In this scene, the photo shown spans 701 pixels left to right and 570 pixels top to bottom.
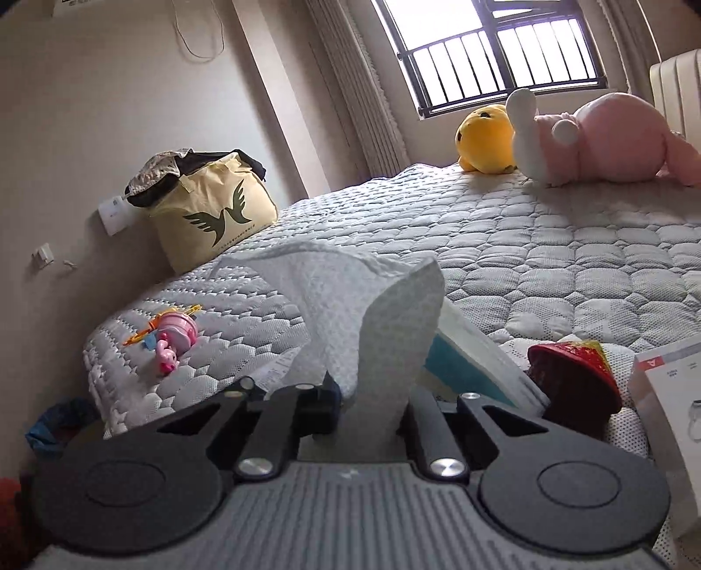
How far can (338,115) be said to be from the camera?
7.130ft

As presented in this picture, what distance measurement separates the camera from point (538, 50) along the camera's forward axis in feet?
4.274

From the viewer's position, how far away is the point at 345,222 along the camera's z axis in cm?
92.7

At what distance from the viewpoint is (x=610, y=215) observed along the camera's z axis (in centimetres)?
39.8

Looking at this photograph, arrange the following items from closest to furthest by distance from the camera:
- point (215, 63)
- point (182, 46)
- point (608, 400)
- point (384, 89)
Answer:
point (608, 400)
point (182, 46)
point (215, 63)
point (384, 89)

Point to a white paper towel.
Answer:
(373,303)

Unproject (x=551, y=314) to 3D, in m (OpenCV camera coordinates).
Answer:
(0.196, 0.018, 0.276)

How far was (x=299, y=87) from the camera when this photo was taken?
6.221ft

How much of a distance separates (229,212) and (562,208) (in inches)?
43.91

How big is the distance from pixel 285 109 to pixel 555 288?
1951mm

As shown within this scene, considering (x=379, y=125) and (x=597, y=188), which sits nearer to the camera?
(x=597, y=188)

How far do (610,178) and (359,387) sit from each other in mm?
733

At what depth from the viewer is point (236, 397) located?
3.23 inches

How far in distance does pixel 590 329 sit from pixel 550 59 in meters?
2.052

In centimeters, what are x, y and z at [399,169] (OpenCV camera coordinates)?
(34.0, -89.2, 215.7)

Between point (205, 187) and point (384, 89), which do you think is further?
point (384, 89)

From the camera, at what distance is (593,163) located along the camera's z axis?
495 mm

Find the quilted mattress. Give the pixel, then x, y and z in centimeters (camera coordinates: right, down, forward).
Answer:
(548, 246), at (27.6, -7.0, 39.3)

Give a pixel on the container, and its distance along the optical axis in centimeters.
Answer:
(574, 386), 15.1 centimeters

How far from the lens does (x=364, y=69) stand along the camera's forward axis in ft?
6.182
